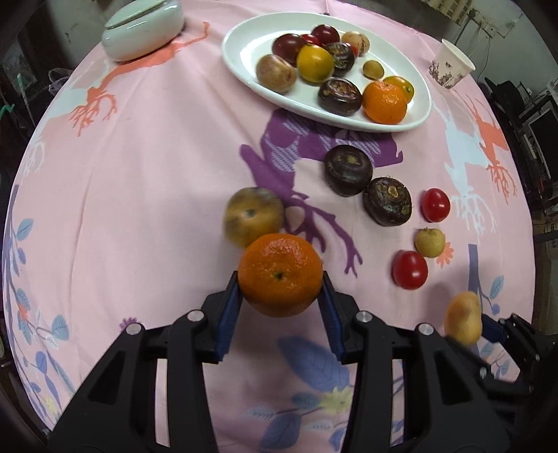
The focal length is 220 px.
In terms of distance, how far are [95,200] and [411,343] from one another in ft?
0.81

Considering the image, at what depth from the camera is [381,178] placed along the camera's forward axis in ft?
0.53

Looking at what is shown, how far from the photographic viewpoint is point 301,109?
149 mm

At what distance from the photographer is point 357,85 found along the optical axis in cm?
20.3

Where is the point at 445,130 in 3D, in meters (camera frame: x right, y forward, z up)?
(0.230, 0.209, 0.125)

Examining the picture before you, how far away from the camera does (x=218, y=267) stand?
0.15 meters

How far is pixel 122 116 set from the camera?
0.17m

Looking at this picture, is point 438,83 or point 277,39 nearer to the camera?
point 277,39

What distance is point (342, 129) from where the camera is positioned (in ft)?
0.61

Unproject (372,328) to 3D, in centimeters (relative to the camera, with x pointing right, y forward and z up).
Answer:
(3.6, 6.9, -4.1)

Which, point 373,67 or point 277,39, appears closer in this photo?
point 277,39

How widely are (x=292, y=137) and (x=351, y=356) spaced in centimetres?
16.6

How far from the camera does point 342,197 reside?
16.7 centimetres

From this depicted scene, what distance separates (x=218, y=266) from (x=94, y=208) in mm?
133

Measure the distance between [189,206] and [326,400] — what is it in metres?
0.19

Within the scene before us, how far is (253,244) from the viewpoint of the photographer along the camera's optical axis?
10.8 cm

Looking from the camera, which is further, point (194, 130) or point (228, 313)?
point (194, 130)

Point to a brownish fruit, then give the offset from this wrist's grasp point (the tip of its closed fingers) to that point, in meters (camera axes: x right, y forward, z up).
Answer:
(253, 221), offset (-0.015, -0.001, 0.035)

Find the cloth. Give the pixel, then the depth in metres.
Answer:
(140, 174), 0.155 metres
